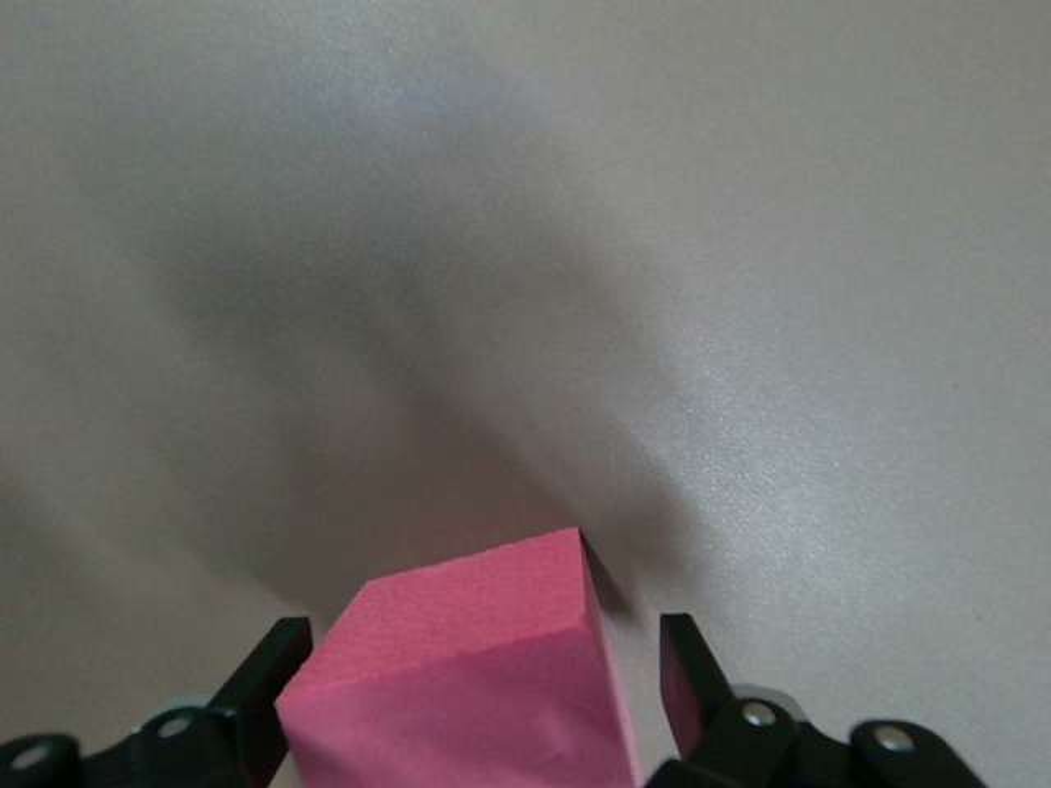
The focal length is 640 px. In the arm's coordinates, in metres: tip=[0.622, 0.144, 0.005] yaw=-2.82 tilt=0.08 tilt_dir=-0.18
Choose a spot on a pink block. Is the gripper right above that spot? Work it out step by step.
Pink block: at (462, 673)
Where the gripper would land: (487, 627)
Offset right in the picture ≈ 0.003 m
Offset up in the picture ≈ 0.017 m (as if seen from straight overhead; perspective puts the point's pixel below the landing spot)
Picture right, in the arm's axes = (cos(yaw), sin(yaw)) = (cos(-2.82), sin(-2.82)) = (-0.949, -0.316)
Picture up, in the arm's axes = (-sin(yaw), cos(yaw)) = (0.316, -0.949)
Move = offset right × picture right + offset up × picture up = 0.003 × (-0.949, -0.316) + 0.017 × (0.316, -0.949) = (0.003, -0.017) m
Target = tip + move = (0.622, 0.144) + (0.003, -0.017) = (0.625, 0.127) m
Distance to move = √(0.003² + (-0.017)²) = 0.017 m
Lined up (within 0.02 m)? 0.017 < 0.02, so yes
